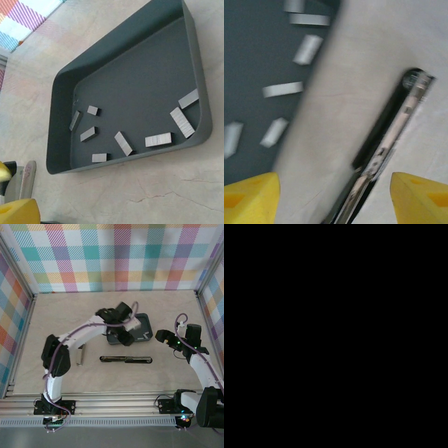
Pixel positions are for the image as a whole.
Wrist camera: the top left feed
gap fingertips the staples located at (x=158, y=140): 6 inches
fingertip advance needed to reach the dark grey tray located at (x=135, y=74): 10 inches
